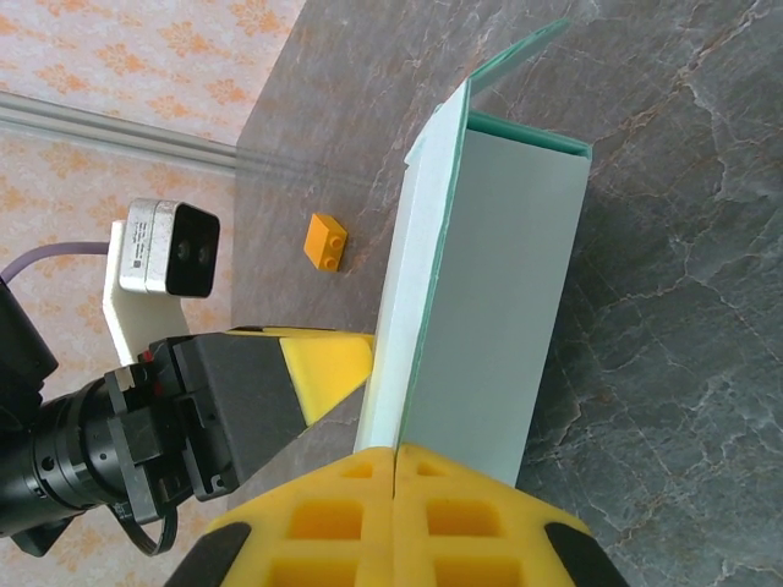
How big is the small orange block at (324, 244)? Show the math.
Physical span ≈ 4.2 cm
Edge pixels: (317, 269), (332, 217)
Span in pixels = sqrt((332 - 317)^2 + (269 - 217)^2) = 54 px
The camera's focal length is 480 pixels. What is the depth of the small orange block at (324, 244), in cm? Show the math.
Distance = focal length * physical span / span in pixels = 480 * 4.2 / 54 = 37.3 cm
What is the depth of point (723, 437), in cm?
13.0
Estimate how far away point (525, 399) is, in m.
0.147
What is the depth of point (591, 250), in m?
0.171
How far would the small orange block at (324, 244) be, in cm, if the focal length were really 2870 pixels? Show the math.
Distance = focal length * physical span / span in pixels = 2870 * 4.2 / 54 = 223.2 cm
